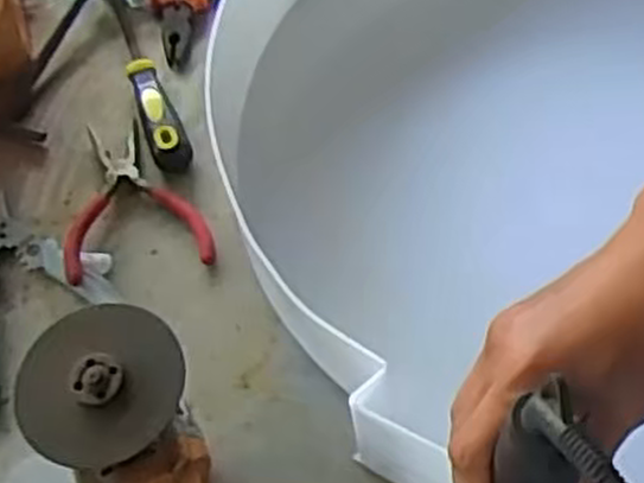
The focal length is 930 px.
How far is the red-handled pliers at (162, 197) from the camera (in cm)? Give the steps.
Edge pixels: (88, 129), (214, 266)
Real size across the view ~ 13.7 cm
Size in the image = sqrt((214 - 88)**2 + (266 - 129)**2) = 186 px
Depth = focal length * real size / size in the image = 930 * 13.7 / 186 = 68.5 cm
